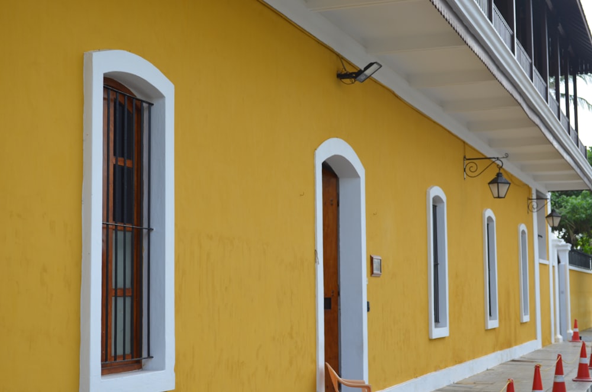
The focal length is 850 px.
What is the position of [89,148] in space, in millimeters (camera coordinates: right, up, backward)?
(-1242, 283, -5086)

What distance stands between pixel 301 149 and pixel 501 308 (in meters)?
10.0

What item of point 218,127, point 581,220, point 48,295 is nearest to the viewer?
point 48,295

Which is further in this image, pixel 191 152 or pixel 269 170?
pixel 269 170

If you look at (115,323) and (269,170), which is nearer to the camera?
(115,323)

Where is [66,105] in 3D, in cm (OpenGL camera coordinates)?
(-135, 53, -498)

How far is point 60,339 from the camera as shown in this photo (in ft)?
15.9

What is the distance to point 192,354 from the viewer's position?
618 cm

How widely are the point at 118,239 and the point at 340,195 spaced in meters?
4.28

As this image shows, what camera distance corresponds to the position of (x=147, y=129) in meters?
5.96

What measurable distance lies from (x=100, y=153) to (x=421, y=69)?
258 inches

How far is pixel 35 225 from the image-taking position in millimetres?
4707

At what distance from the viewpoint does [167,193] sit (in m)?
5.90

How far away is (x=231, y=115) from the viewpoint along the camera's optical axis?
6879 millimetres

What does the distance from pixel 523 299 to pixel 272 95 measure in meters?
13.4

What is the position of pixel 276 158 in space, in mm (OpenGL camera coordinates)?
(-179, 334, -7641)

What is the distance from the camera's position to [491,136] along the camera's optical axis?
15594 mm

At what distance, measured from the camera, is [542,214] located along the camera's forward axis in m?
23.8

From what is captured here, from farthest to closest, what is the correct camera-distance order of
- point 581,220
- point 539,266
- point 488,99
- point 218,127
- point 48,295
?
1. point 581,220
2. point 539,266
3. point 488,99
4. point 218,127
5. point 48,295

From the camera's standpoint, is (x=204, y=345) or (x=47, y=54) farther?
(x=204, y=345)

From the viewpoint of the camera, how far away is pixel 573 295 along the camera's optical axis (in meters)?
29.9

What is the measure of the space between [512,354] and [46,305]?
14.4 m

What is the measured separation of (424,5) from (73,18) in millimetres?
4345
